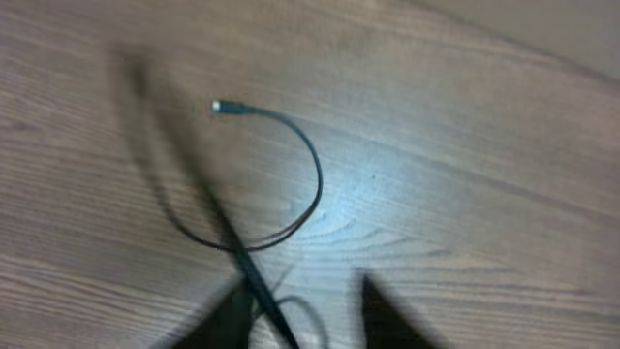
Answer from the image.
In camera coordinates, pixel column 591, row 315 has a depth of 37.0 cm.
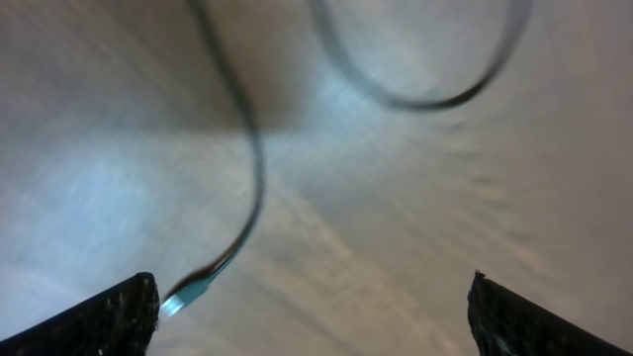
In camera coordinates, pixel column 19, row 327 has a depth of 23.4 cm.
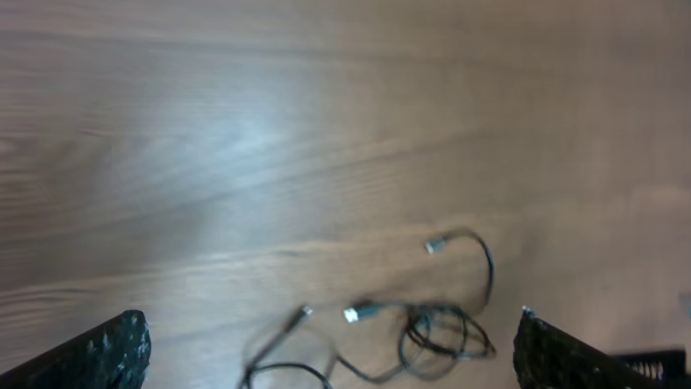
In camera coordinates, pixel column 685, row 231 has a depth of 79.9 cm.
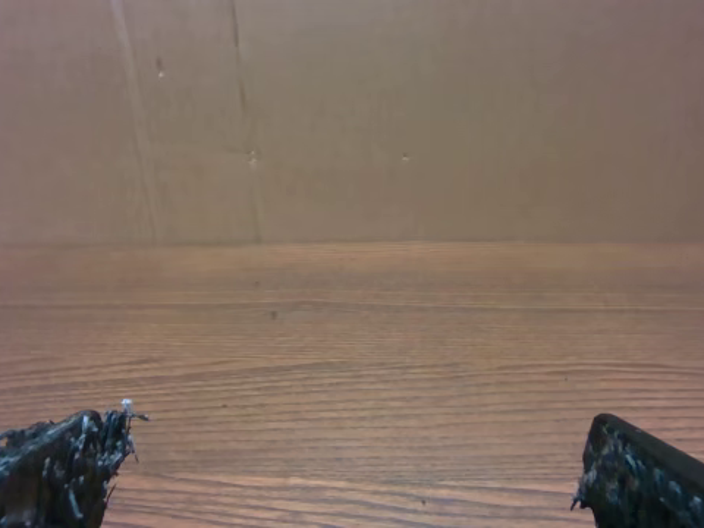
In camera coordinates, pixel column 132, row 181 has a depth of 62.7 cm.
